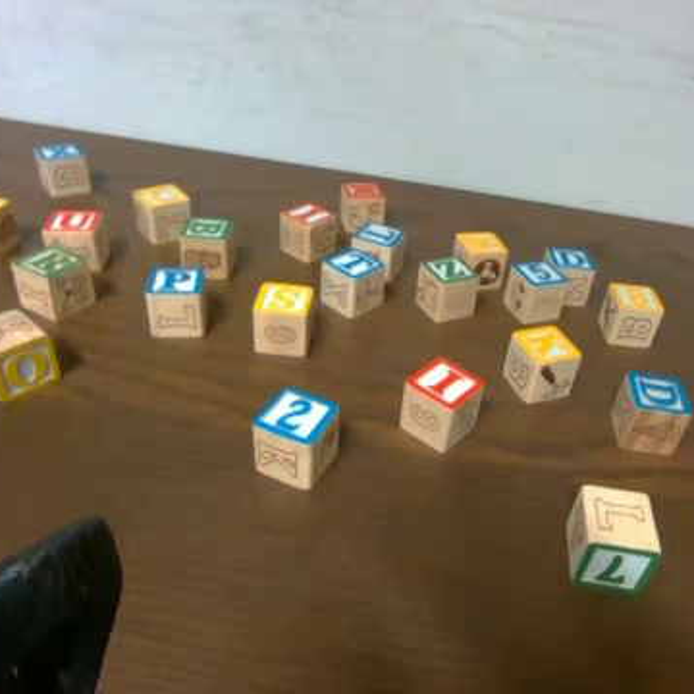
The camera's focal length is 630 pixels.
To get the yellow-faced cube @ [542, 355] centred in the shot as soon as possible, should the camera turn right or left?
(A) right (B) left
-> (A)
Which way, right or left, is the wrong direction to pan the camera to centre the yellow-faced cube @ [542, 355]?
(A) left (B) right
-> (A)
